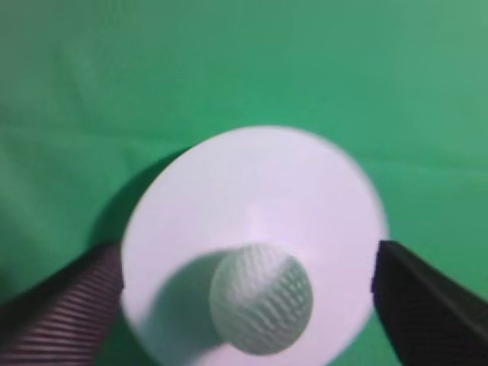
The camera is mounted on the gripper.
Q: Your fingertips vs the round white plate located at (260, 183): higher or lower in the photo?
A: lower
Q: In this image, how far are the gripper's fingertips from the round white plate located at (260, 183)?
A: 6 cm
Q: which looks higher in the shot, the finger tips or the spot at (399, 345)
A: the finger tips
